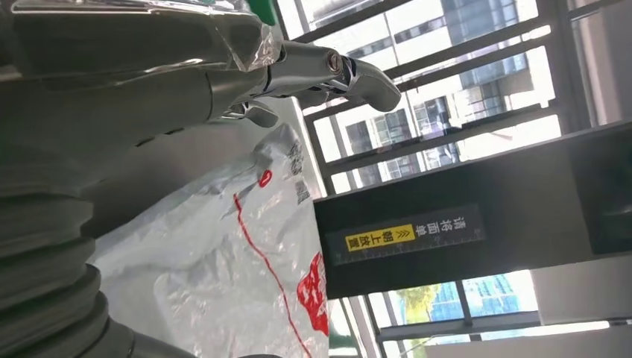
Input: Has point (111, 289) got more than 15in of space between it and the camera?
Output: no
